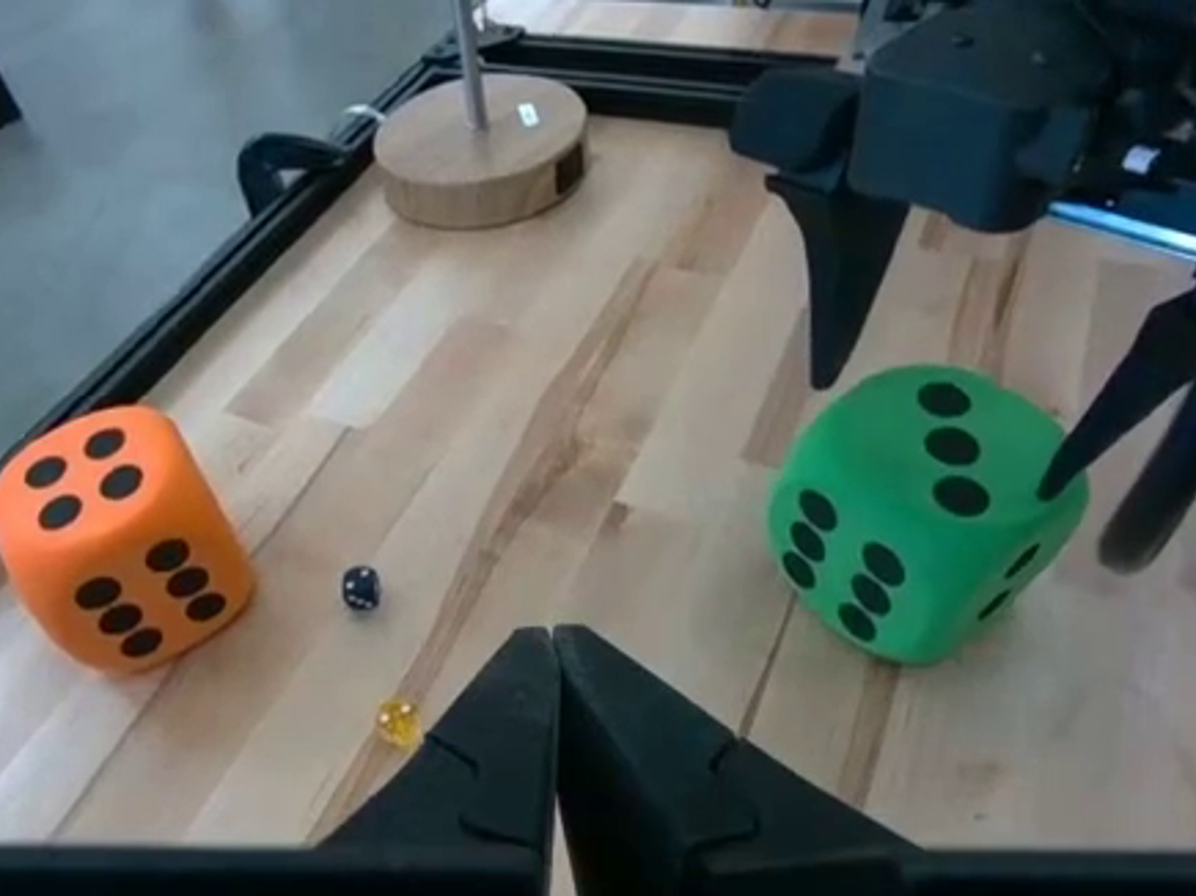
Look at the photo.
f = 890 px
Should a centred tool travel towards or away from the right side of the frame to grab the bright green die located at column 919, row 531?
towards
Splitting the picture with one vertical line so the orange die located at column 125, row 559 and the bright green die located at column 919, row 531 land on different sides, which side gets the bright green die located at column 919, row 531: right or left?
right
